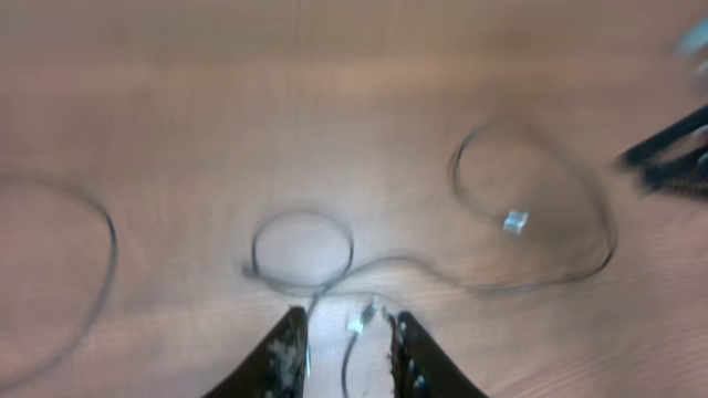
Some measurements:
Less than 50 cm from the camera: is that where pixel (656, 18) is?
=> no
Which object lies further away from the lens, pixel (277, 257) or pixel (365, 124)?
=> pixel (365, 124)
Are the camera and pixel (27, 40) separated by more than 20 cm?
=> yes
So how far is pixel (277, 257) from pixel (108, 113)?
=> 31.5 cm
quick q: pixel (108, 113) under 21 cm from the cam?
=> no
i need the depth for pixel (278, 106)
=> 55.5 cm
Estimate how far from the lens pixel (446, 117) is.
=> 60.7 cm
